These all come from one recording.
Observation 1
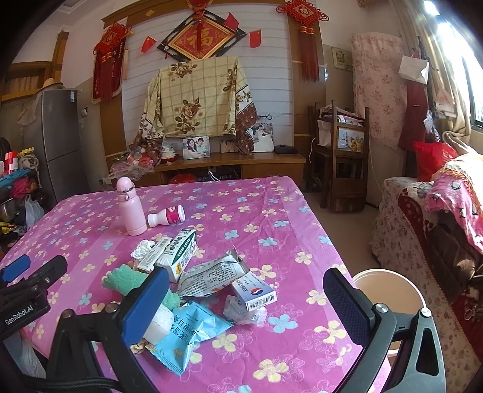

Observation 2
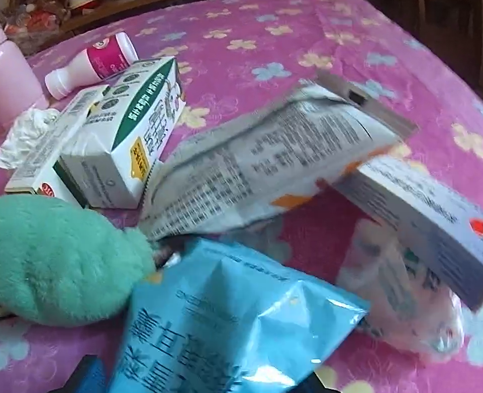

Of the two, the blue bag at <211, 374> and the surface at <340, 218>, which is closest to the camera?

the blue bag at <211, 374>

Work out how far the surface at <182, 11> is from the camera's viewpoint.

53.0 centimetres

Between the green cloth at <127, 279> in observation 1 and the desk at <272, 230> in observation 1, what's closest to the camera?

the green cloth

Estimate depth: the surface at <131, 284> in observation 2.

11.8 centimetres

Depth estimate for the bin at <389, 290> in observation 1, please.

38.9 centimetres

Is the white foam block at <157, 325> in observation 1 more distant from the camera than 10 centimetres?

yes

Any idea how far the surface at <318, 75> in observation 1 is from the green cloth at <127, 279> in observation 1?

204.9 centimetres

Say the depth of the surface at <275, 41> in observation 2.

34.6 centimetres

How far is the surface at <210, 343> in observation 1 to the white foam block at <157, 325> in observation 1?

8.5 centimetres

